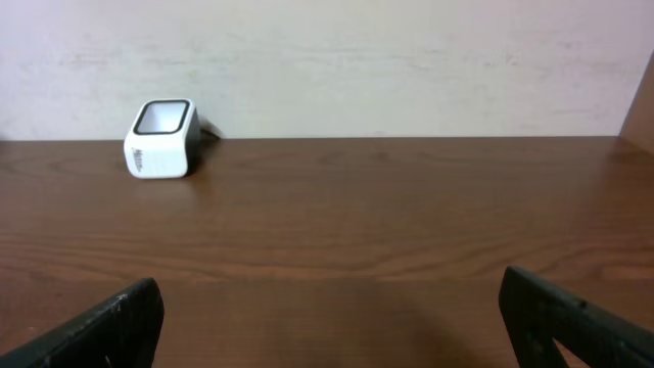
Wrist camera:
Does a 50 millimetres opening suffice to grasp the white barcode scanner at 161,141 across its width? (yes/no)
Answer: No.
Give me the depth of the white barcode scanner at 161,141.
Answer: ~45.7 centimetres.
